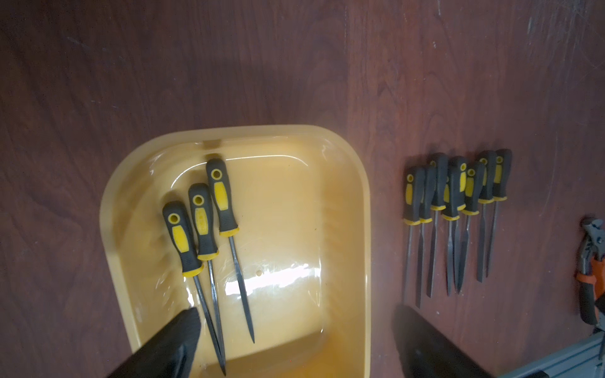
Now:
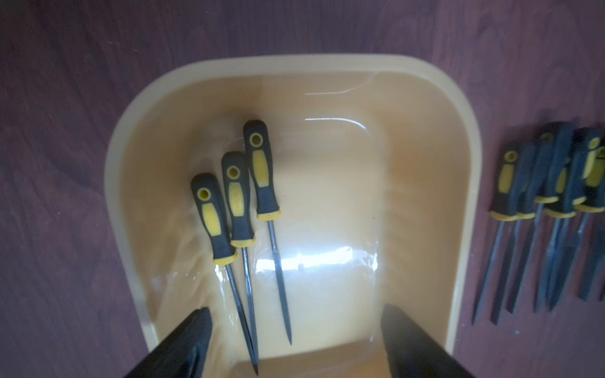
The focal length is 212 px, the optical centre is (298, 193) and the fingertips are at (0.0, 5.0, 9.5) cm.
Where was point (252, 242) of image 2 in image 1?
[216, 255]
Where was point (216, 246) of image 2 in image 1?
[185, 261]
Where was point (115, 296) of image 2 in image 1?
[88, 315]
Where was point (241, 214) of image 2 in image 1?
[206, 232]
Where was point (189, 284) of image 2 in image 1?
[161, 297]
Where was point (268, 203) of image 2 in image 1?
[228, 222]
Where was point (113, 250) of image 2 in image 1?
[88, 272]
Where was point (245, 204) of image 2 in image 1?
[209, 225]
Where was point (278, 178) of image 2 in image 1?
[236, 202]
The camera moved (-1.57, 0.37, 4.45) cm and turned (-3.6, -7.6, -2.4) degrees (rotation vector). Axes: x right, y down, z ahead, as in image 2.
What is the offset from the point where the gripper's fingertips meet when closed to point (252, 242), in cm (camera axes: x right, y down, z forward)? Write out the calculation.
Match in image 1: (216, 255)
Lens distortion: small
With the camera's turn undone = (216, 255) rotated by (3.6, 7.6, 2.4) degrees = (246, 236)
Disparity in x = 246 − 252 = -6 px, too small to triangulate
Depth ≈ 15.1 cm
Right of the camera ≈ -3.3 cm
Down from the camera ≈ 3.3 cm
From the fingertips = (right, down, depth) − fingertips = (-3.3, 3.3, 15.1) − (0.0, 5.0, 9.5) = (-3.3, -1.7, 5.6) cm
Between the fingers? no
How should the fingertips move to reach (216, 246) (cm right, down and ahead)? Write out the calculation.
Match in image 1: (185, 261)
Lens distortion: small
With the camera's turn undone = (185, 261) rotated by (3.6, 7.6, 2.4) degrees = (218, 239)
Disparity in y = 239 − 246 = -7 px, too small to triangulate
Depth ≈ 14.8 cm
Right of the camera ≈ -5.7 cm
Down from the camera ≈ 3.5 cm
From the fingertips = (right, down, depth) − fingertips = (-5.7, 3.5, 14.8) − (0.0, 5.0, 9.5) = (-5.7, -1.5, 5.3) cm
Between the fingers? no
